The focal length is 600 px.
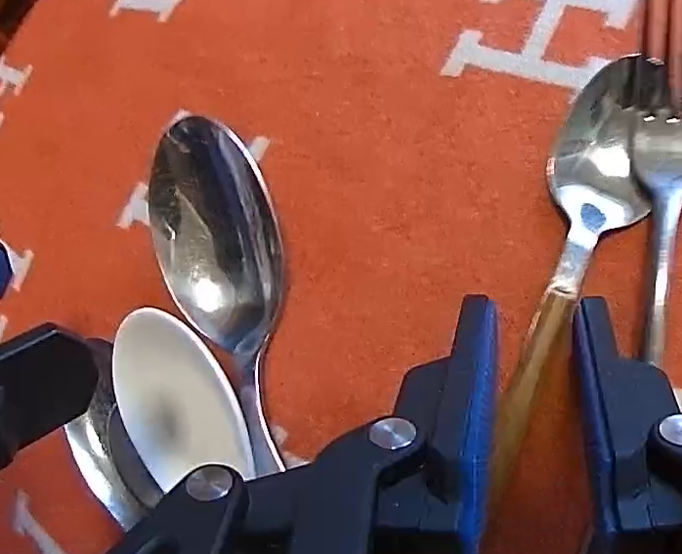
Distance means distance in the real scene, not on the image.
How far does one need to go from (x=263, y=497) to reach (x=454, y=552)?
2.8 centimetres

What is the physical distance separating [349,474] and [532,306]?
72 mm

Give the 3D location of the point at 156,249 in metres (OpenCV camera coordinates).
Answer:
(-0.053, -0.006, 0.166)

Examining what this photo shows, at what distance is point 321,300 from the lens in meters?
0.157

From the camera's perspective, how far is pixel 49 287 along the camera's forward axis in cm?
20.9

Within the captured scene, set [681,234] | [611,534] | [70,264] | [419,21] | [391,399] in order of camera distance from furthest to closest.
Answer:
1. [70,264]
2. [419,21]
3. [391,399]
4. [681,234]
5. [611,534]

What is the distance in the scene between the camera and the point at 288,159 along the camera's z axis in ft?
0.573

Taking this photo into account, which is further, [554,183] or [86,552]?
[86,552]

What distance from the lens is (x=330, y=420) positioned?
0.483 feet

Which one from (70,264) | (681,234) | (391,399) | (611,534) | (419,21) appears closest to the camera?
(611,534)

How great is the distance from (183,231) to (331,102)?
0.058 meters

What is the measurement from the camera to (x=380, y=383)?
5.68 inches

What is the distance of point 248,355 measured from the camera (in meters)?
0.158

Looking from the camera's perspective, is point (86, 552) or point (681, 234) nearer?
point (681, 234)

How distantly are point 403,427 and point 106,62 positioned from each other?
216 millimetres

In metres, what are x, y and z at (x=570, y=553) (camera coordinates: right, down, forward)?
(0.045, 0.062, 0.115)

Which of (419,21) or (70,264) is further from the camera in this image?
(70,264)

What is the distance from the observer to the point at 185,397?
0.145 m

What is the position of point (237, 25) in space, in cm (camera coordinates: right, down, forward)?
(-4.2, -8.8, 20.4)

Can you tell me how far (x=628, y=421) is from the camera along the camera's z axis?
80mm

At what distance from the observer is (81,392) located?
11.0 centimetres

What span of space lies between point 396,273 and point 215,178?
0.177ft
